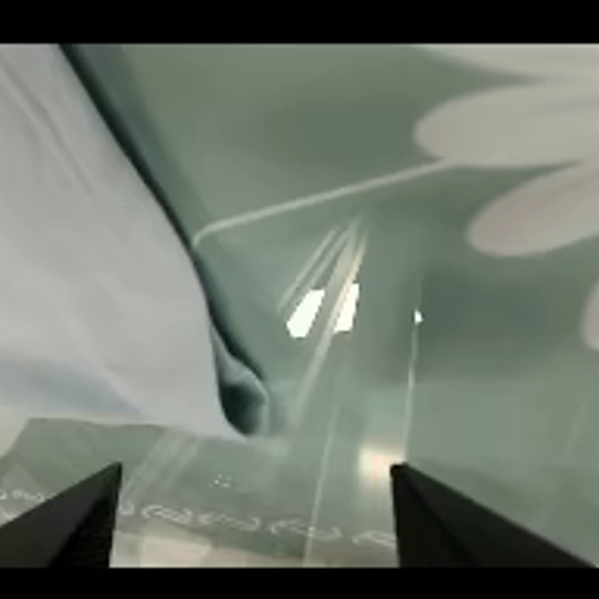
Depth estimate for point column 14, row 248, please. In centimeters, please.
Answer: 21.7 centimeters
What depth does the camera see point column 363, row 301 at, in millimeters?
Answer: 180 millimeters
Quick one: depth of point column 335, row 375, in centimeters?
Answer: 20.5 centimeters
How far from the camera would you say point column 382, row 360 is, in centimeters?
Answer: 19.2 centimeters
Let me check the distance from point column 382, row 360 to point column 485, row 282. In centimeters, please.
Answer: 4.1 centimeters
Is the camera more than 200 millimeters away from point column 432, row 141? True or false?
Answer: false
